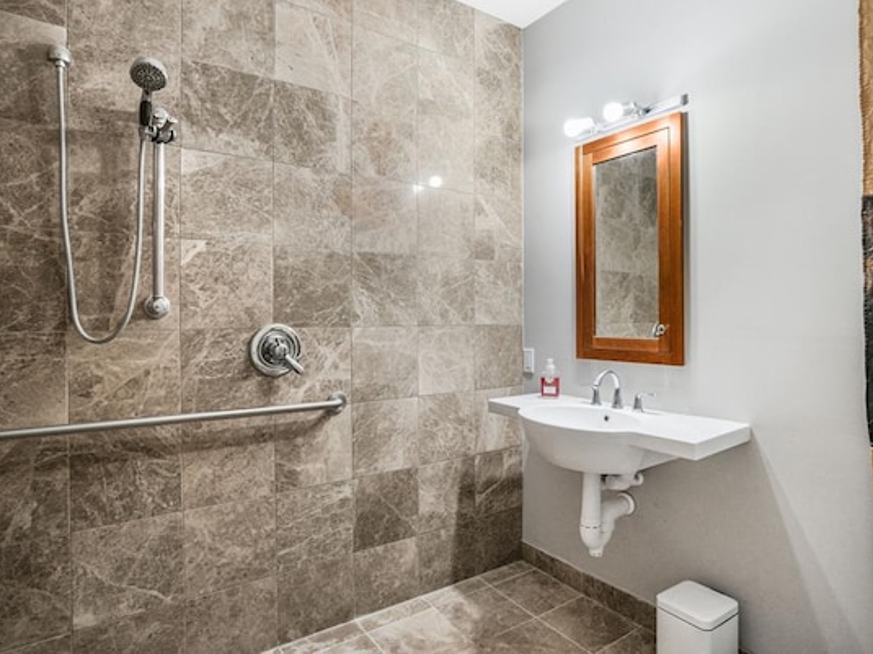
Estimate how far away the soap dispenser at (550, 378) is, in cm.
227.1
